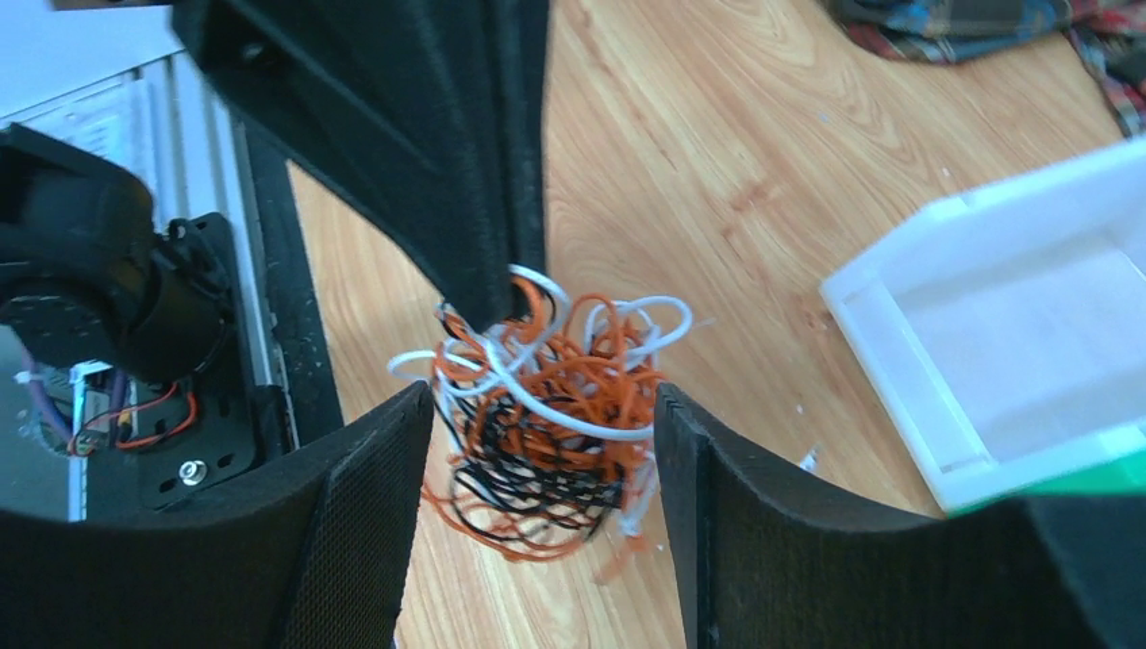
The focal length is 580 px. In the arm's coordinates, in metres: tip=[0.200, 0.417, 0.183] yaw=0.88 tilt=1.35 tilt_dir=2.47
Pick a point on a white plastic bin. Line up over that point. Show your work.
White plastic bin: pixel (988, 304)
Where the gripper would land: (596, 511)
Gap right in the image ~ 0.217 m
Gap up in the image ~ 0.100 m
Image right, in the arm's axes = (cos(yaw), sin(yaw)) = (cos(0.88), sin(0.88)) = (0.637, 0.771)
Image up, in the arm's axes = (-sin(yaw), cos(yaw)) = (-0.771, 0.637)
Move = gap right * image right + gap up * image up = 0.217 * (0.637, 0.771) + 0.100 * (-0.771, 0.637) = (0.061, 0.231) m
Goal = tip + move = (0.200, 0.417) + (0.061, 0.231) = (0.261, 0.648) m
Length of the move = sqrt(0.061**2 + 0.231**2) = 0.239 m
Lined up before moving (within 0.02 m)? 0.239 >= 0.02, so no
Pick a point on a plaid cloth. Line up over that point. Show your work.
Plaid cloth: pixel (925, 30)
Where the gripper would land: (596, 511)
Gap right in the image ~ 0.229 m
Gap up in the image ~ 0.296 m
Image right, in the arm's axes = (cos(yaw), sin(yaw)) = (cos(0.88), sin(0.88)) = (0.637, 0.771)
Image up, in the arm's axes = (-sin(yaw), cos(yaw)) = (-0.771, 0.637)
Move = gap right * image right + gap up * image up = 0.229 * (0.637, 0.771) + 0.296 * (-0.771, 0.637) = (-0.082, 0.365) m
Goal = tip + move = (0.200, 0.417) + (-0.082, 0.365) = (0.118, 0.782) m
Length of the move = sqrt((-0.082)**2 + 0.365**2) = 0.374 m
Lined up before moving (within 0.02 m)? 0.374 >= 0.02, so no
